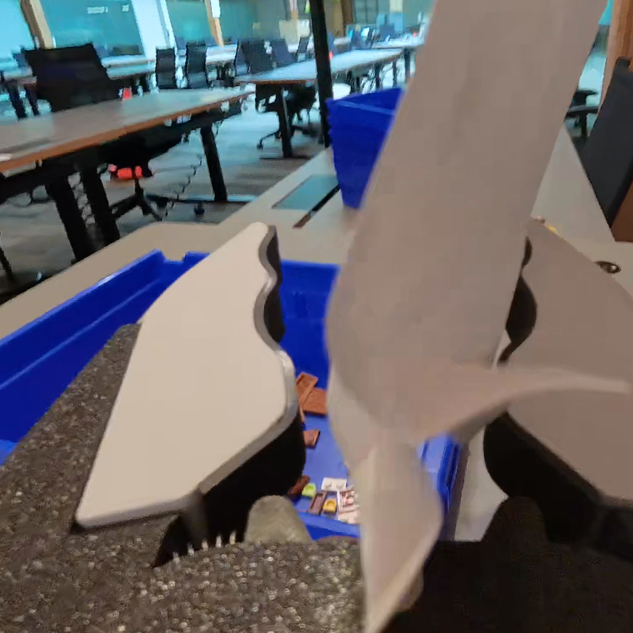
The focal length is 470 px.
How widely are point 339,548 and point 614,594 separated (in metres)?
0.03

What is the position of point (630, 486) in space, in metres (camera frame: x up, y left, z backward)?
(-0.022, -0.042, -0.059)

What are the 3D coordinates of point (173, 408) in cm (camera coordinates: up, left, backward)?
(-1.3, 2.1, -8.1)

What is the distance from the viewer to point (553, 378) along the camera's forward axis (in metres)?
0.07

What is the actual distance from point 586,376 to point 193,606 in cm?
6.2

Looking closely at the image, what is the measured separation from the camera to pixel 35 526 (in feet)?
0.23

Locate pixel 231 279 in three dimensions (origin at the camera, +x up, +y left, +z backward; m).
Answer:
(0.009, 0.017, -0.106)

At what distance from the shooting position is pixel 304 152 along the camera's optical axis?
4669mm

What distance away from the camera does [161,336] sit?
94mm

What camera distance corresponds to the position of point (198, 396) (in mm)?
82

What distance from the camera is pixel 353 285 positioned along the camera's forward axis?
0.230 feet

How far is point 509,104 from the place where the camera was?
0.207 feet

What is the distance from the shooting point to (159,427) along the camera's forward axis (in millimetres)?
78

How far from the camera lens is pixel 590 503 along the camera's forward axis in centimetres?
6.0
